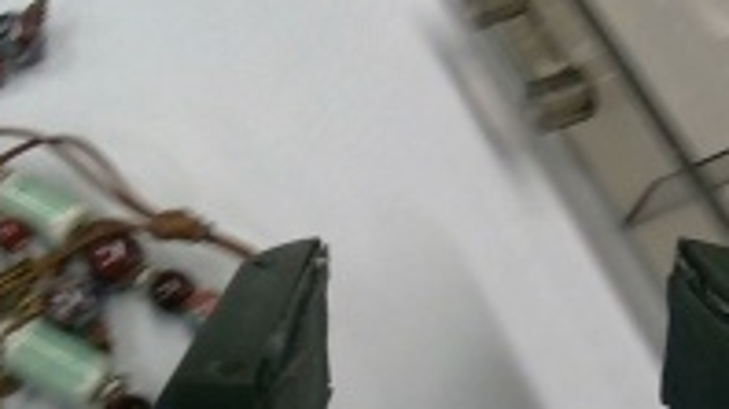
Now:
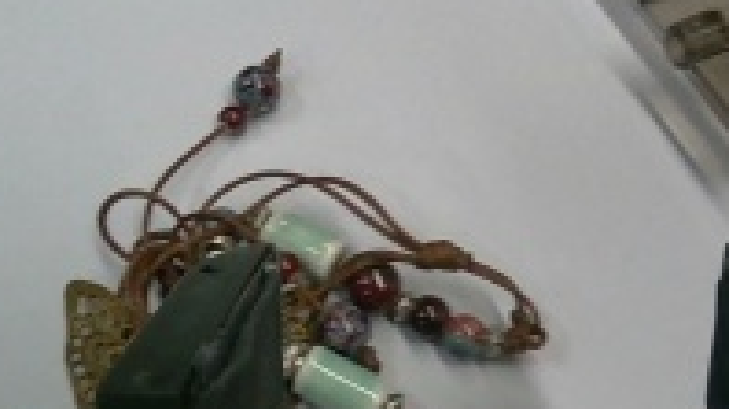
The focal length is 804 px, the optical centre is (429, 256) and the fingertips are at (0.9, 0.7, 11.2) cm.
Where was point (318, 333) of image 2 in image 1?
[43, 307]
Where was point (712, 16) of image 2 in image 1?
out of view
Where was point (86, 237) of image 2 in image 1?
out of view
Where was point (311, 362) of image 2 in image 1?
[22, 338]
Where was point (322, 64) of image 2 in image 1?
[101, 13]
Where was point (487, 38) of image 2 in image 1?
out of view
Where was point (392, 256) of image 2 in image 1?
[129, 224]
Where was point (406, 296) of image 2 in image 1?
[148, 268]
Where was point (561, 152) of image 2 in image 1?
[349, 117]
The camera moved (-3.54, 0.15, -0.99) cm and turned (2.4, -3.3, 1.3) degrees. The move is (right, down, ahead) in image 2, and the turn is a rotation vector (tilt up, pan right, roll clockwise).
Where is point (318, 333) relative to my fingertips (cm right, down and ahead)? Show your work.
Same point in image 1: (43, 307)
Lens distortion: small
Without the rotation = (43, 307) rotated by (-2.4, 3.3, -1.3) degrees = (99, 347)
Disparity in x = 99 - 318 = -219 px
Pixels from centre = 99 - 429 = -330 px
Depth = (focal length * move right - pixels from centre * move ahead) / disparity = (804 * (-3.54) - (-330) * (-0.99)) / (-219) = (-2846.16 - 326.7) / (-219) = -3172.86 / (-219) = 14.5 cm
Right of the camera = (x - centre x) * depth / focal length = (318 - 429) * 14.5 / 804 = -2.0 cm
Down from the camera = (y - centre y) * depth / focal length = (333 - 256) * 14.5 / 804 = 1.4 cm
From the fingertips = (right, down, depth) - fingertips = (-2.0, 1.4, 14.5) - (0.9, 0.7, 11.2) = (-2.9, 0.7, 3.3) cm
Between the fingers? no
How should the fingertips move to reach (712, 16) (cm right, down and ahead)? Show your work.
Same point in image 1: out of view, so can't triangulate
Estimated depth ≈ 16.5 cm
Right of the camera = (x - centre x) * depth / focal length = (712 - 429) * 16.5 / 804 = 5.8 cm
Down from the camera = (y - centre y) * depth / focal length = (16 - 256) * 16.5 / 804 = -4.9 cm
From the fingertips = (right, down, depth) - fingertips = (5.8, -4.9, 16.5) - (0.9, 0.7, 11.2) = (4.9, -5.6, 5.3) cm
Between the fingers? no
